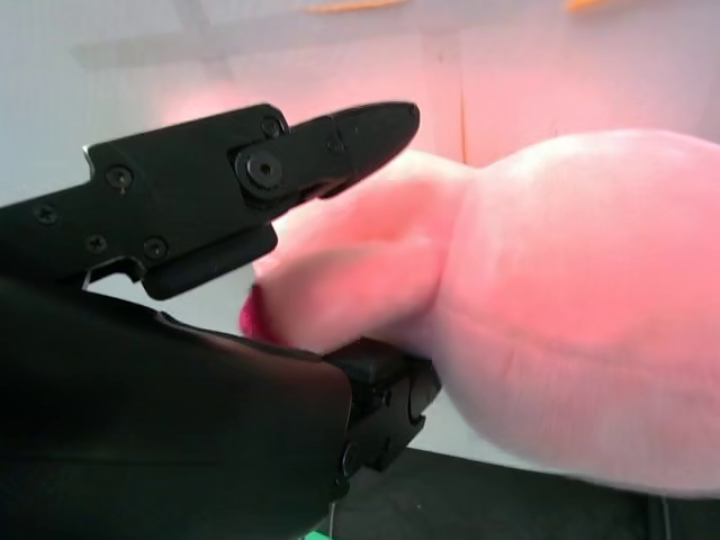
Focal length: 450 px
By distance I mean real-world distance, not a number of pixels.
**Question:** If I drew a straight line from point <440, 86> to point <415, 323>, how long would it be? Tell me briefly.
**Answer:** They're about 9.0cm apart.

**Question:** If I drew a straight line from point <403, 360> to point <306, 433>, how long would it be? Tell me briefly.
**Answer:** They're about 4.8cm apart.

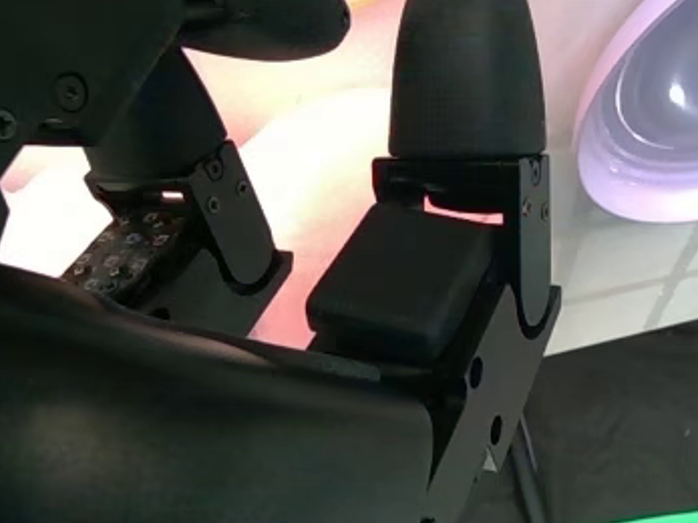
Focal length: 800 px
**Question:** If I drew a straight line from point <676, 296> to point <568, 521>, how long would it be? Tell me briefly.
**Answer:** They're about 40.4cm apart.

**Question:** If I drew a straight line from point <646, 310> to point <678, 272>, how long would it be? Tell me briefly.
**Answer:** They're about 5.1cm apart.

